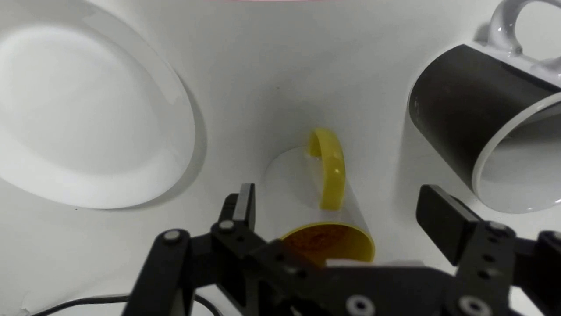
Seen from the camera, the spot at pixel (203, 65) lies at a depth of 23.7 cm.
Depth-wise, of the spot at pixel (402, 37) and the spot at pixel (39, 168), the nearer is the spot at pixel (402, 37).
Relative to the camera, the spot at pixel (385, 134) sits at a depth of 28.6 cm.
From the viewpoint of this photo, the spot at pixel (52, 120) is 25.4 cm away.
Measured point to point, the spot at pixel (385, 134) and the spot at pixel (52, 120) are 29.5 cm apart.
